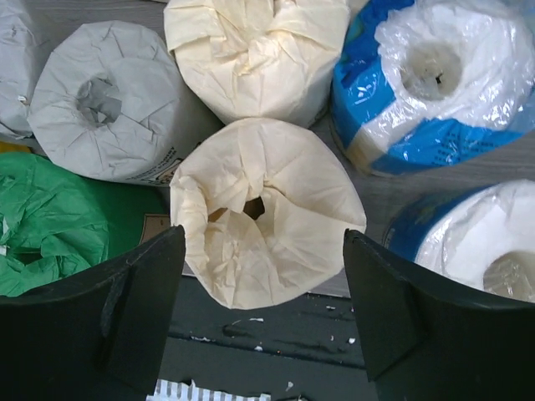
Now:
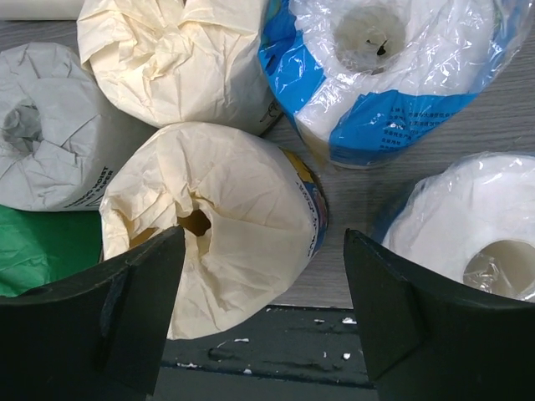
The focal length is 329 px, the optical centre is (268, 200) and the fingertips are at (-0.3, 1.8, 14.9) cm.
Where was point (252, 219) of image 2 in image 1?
[320, 211]
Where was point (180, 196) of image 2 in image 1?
[256, 183]
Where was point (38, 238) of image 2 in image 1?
[100, 205]
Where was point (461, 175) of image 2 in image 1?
[501, 194]
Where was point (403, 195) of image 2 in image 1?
[431, 204]
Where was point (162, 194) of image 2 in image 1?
[240, 179]
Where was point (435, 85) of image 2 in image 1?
[490, 121]
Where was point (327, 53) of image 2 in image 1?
[399, 78]
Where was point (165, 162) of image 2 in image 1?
[246, 151]
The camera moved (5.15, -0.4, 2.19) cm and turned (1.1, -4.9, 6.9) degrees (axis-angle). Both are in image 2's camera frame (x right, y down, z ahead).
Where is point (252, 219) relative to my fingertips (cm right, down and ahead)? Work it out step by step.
Match in image 1: (320, 211)
Lens distortion: small
Without the rotation = (320, 211) rotated by (-1.1, 4.9, -6.9) degrees = (351, 209)
Parallax in x = 351 − 252 = 99 px
Pixels from centre = 351 − 268 = 83 px
Depth = (focal length × move right − pixels from centre × move ahead) ÷ parallax = (329 × 5.15 − 83 × 2.19) ÷ 99 = (1694.35 − 181.77) ÷ 99 = 1512.58 ÷ 99 = 15.3 cm
Right of the camera = (x − centre x) × depth ÷ focal length = (252 − 268) × 15.3 ÷ 329 = -0.7 cm
Down from the camera = (y − centre y) × depth ÷ focal length = (219 − 200) × 15.3 ÷ 329 = 0.9 cm
From the fingertips = (right, down, depth) − fingertips = (-0.7, 0.9, 15.3) − (-0.3, 1.8, 14.9) = (-0.4, -0.9, 0.4) cm
Between the fingers? maybe
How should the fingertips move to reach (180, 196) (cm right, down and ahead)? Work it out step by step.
Match in image 1: (256, 183)
Lens distortion: small
Without the rotation = (256, 183) rotated by (-1.1, 4.9, -6.9) degrees = (283, 189)
Parallax in x = 283 − 180 = 103 px
Pixels from centre = 283 − 268 = 15 px
Depth = (focal length × move right − pixels from centre × move ahead) ÷ parallax = (329 × 5.15 − 15 × 2.19) ÷ 103 = (1694.35 − 32.85) ÷ 103 = 1661.5 ÷ 103 = 16.1 cm
Right of the camera = (x − centre x) × depth ÷ focal length = (180 − 268) × 16.1 ÷ 329 = -4.3 cm
Down from the camera = (y − centre y) × depth ÷ focal length = (196 − 200) × 16.1 ÷ 329 = -0.2 cm
From the fingertips = (right, down, depth) − fingertips = (-4.3, -0.2, 16.1) − (-0.3, 1.8, 14.9) = (-4.0, -2.0, 1.2) cm
Between the fingers? no
